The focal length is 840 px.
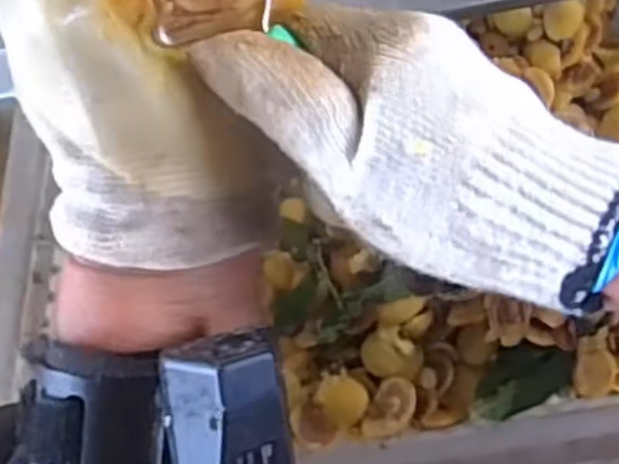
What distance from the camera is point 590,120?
23.54 inches

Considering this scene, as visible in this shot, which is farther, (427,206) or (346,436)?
(346,436)

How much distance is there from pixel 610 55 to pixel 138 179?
456mm

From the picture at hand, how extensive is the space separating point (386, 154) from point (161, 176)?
0.229ft

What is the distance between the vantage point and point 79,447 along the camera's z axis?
29.0cm

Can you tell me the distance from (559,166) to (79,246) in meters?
0.146

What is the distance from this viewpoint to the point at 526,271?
0.239 meters

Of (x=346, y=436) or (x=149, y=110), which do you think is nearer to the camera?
(x=149, y=110)

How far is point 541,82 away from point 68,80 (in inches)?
16.43

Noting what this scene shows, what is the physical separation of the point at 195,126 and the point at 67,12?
4.9cm

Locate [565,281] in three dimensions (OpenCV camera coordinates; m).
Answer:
(0.073, 0.015, 0.236)

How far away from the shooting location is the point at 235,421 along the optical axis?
259 mm

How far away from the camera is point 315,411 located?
584 millimetres

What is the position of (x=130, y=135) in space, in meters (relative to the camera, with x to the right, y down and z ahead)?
(-0.048, -0.029, 0.263)

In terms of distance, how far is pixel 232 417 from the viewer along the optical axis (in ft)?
0.847

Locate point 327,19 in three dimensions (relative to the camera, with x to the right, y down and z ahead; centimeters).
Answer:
(0.6, -6.7, 26.5)

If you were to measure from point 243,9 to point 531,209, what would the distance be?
113 millimetres

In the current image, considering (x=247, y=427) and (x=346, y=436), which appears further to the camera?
(x=346, y=436)

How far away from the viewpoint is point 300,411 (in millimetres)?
589

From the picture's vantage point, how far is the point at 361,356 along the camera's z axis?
23.17 inches

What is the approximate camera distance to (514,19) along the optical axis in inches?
24.57
